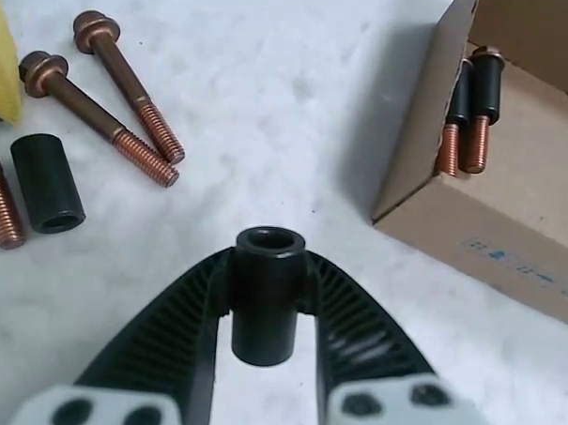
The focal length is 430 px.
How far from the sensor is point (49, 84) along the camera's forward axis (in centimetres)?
16.6

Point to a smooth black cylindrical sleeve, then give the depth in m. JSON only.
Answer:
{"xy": [264, 315], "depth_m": 0.117}

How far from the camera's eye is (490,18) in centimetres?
21.2

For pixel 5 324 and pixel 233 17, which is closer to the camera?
pixel 5 324

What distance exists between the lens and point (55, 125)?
6.84 inches

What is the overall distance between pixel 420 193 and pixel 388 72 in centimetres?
10.1

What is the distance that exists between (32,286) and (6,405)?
38 millimetres

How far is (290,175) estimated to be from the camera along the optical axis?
0.183m

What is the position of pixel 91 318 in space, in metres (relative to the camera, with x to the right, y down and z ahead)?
(-0.066, 0.036, 0.146)

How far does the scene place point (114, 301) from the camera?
15.0 cm

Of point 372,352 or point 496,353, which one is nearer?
point 372,352

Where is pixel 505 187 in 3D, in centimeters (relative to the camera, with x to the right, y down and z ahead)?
(10.2, -1.2, 19.8)

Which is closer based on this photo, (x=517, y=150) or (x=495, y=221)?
(x=495, y=221)

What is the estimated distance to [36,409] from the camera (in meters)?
0.073

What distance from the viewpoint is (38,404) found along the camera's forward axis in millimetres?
74

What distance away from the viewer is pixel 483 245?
15.3 cm

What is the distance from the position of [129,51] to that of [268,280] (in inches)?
5.69

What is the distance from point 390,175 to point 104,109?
0.125 metres
